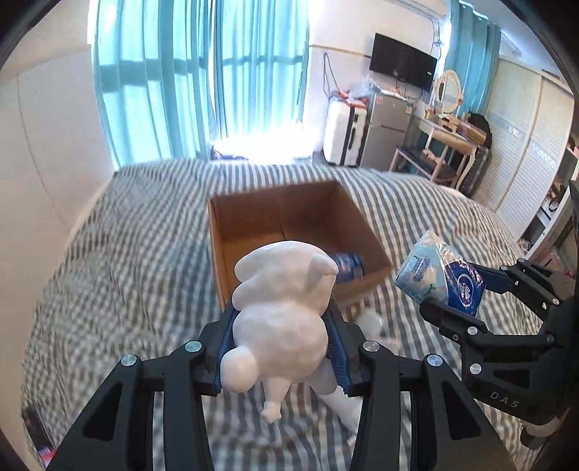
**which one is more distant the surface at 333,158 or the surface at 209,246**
The surface at 333,158

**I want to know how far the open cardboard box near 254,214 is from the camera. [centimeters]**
Approximately 36.8 cm

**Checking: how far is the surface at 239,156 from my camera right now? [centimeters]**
Approximately 190.4 cm

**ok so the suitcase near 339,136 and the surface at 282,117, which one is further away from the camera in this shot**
The surface at 282,117

